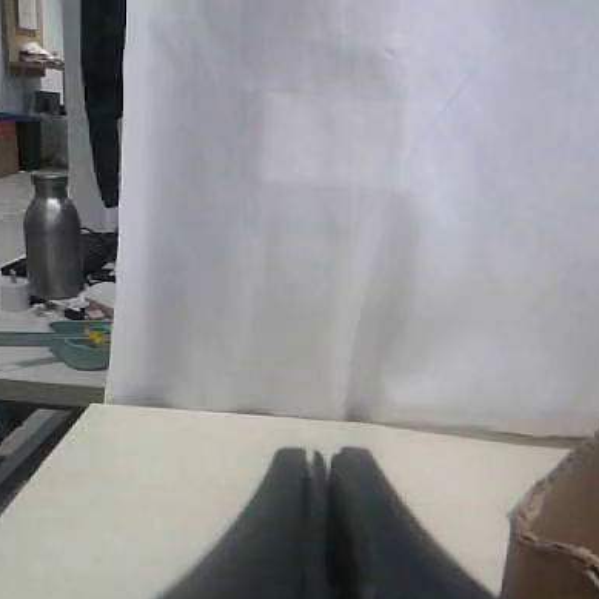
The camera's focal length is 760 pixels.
(1) Whats the length of the metal bottle
Solution: 17.6 cm
(2) Estimate the camera's range to the metal bottle.
Solution: 107.8 cm
